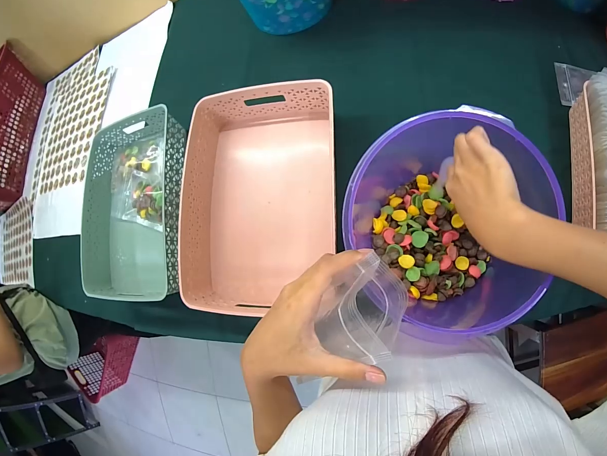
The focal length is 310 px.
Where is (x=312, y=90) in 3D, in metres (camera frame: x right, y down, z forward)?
(0.007, -0.199, 0.429)

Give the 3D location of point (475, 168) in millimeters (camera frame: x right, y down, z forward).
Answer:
(140, -48, 225)

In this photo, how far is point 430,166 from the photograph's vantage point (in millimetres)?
403

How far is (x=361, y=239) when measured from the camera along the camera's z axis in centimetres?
37.9

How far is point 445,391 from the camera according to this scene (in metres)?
0.213

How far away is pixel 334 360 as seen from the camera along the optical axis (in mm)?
216

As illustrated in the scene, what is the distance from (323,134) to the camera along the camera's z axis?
1.540 ft

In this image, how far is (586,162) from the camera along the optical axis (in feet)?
1.014

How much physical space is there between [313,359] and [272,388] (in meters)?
0.065

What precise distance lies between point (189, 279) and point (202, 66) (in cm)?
42.0

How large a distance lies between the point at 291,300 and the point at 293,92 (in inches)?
12.86

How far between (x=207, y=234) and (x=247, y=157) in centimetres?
14.1

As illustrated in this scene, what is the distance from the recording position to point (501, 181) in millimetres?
204

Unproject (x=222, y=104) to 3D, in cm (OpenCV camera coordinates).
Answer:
(-13.9, -19.2, 46.9)

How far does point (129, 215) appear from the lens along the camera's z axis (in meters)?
0.537

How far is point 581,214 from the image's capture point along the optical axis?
321 millimetres
